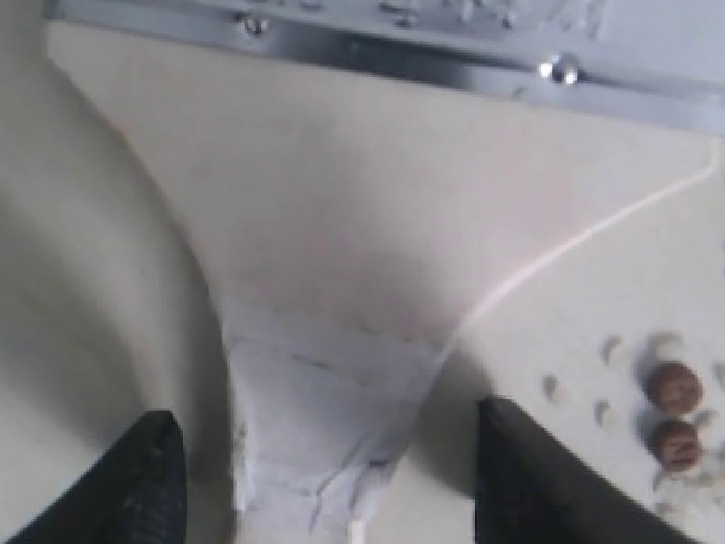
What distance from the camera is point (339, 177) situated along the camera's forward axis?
0.343ft

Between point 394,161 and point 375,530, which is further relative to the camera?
point 375,530

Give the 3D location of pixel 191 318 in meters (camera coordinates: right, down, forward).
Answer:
(-0.027, 0.007, 0.122)

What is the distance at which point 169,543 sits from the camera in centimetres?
12.1

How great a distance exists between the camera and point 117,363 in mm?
124

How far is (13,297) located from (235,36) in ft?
0.188

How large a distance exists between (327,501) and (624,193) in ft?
0.201

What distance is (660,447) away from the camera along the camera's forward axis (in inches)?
4.84

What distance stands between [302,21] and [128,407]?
0.068 m

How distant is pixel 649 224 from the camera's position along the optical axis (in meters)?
0.116

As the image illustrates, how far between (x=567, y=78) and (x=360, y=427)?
56 millimetres

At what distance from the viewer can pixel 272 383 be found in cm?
11.2

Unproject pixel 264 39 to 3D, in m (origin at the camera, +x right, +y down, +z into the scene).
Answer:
(-0.013, -0.031, 0.100)

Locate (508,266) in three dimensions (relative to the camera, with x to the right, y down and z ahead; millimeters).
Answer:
(20, -1, 107)

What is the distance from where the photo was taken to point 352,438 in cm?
11.4

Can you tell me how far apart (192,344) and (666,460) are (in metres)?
0.075

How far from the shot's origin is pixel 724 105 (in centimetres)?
10.1

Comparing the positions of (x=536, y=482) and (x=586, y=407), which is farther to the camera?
(x=586, y=407)

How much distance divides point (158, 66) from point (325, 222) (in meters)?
0.031

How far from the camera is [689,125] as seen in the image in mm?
102
